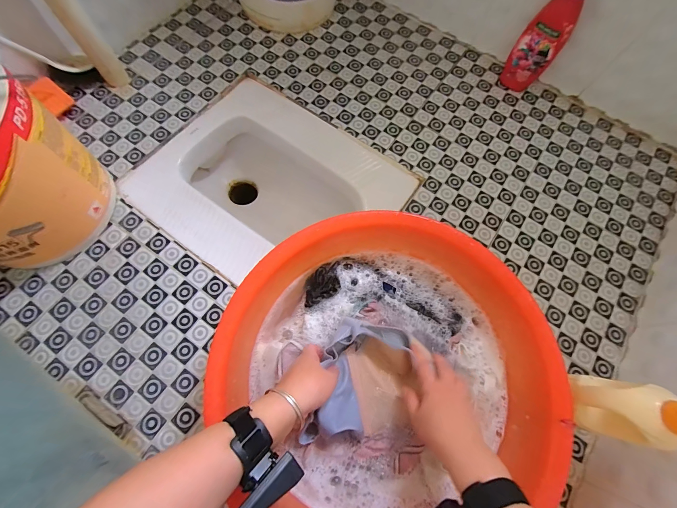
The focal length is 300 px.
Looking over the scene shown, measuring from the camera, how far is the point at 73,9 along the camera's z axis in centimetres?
56.4

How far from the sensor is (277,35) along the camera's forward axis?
0.776 meters

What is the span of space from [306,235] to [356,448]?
30.8cm

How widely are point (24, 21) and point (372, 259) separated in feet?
2.689

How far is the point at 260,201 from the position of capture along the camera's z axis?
79.8 centimetres

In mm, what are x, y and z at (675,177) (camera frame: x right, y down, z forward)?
(727, -166, 645)

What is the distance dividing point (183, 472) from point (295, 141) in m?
0.619

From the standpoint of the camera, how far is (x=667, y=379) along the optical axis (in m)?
0.445

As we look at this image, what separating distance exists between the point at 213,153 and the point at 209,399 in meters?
0.549

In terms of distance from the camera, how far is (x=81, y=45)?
23.85 inches

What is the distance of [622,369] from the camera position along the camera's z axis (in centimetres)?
51.3

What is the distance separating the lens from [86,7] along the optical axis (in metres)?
0.591

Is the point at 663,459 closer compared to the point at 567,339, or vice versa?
the point at 663,459

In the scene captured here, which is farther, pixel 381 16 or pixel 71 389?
pixel 381 16

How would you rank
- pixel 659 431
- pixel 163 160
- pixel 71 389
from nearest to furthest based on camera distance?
1. pixel 659 431
2. pixel 71 389
3. pixel 163 160

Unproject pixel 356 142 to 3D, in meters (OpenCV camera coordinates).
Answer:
(0.041, -0.247, 0.665)

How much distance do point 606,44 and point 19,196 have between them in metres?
1.056

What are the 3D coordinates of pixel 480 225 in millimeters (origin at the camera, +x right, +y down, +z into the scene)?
(290, -58, 611)

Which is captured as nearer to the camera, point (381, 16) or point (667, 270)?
point (667, 270)

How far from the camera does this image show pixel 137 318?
517 mm

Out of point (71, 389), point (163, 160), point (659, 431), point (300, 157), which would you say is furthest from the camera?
point (300, 157)

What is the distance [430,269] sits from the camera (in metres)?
0.509

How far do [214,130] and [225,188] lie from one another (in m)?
0.145
